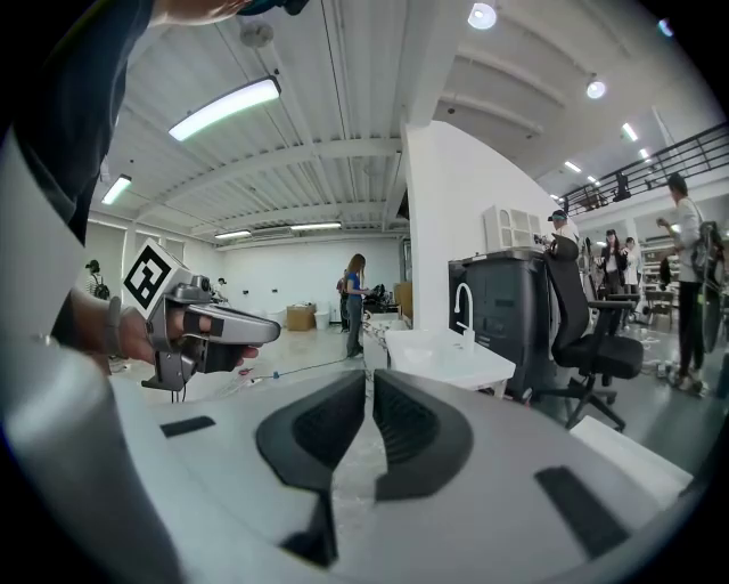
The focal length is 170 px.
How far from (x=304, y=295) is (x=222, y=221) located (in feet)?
10.13

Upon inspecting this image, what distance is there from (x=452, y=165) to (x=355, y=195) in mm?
1868

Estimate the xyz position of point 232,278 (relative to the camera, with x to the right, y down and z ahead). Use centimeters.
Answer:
(-447.8, -29.3, 484.6)

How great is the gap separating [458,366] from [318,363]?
230.8 cm

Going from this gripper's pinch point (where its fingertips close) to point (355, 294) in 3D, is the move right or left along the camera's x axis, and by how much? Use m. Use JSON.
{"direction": "left", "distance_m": 0.179}

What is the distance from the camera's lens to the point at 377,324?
62.20 inches

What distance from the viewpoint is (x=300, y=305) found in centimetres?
471.3

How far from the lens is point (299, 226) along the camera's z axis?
3.79 meters

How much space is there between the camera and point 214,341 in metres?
0.15

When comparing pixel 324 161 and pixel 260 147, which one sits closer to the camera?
pixel 260 147

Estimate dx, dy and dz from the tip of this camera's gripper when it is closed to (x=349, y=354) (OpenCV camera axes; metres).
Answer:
(-0.293, 1.012, 2.533)

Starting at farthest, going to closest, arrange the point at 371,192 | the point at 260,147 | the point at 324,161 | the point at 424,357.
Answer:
1. the point at 371,192
2. the point at 324,161
3. the point at 260,147
4. the point at 424,357

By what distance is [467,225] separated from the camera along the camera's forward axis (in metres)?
2.17

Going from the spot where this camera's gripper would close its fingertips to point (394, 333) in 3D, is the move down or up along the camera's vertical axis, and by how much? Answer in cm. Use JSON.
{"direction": "down", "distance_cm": 27.2}

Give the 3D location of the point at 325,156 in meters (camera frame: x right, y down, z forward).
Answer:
(-0.532, -1.631, 1.808)

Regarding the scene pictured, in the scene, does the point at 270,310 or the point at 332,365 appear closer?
the point at 332,365

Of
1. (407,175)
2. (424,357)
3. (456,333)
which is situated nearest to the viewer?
(424,357)

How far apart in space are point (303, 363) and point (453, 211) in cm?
313.2

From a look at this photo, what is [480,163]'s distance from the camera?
214.5 cm

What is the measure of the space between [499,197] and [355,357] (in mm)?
3465

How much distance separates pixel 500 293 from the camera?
3.098 ft

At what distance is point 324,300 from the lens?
4.92 m

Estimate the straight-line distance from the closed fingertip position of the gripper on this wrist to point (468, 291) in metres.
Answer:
0.85

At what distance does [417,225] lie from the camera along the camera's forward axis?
4.152 ft

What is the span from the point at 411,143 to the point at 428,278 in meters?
1.24

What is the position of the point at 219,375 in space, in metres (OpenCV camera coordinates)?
(-1.949, 1.156, 1.688)

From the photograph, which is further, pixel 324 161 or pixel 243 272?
pixel 243 272
